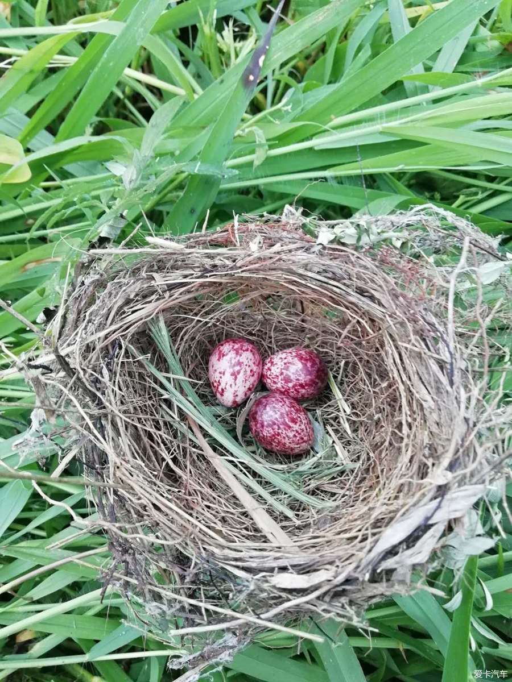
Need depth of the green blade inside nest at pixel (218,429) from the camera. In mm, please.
About 287 millimeters

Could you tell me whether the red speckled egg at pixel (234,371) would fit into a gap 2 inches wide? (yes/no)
Yes

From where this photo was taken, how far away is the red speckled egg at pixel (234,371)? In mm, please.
About 286 millimeters

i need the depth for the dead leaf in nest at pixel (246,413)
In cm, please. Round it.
About 30 centimeters

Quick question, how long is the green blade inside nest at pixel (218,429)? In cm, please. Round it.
About 8 centimeters

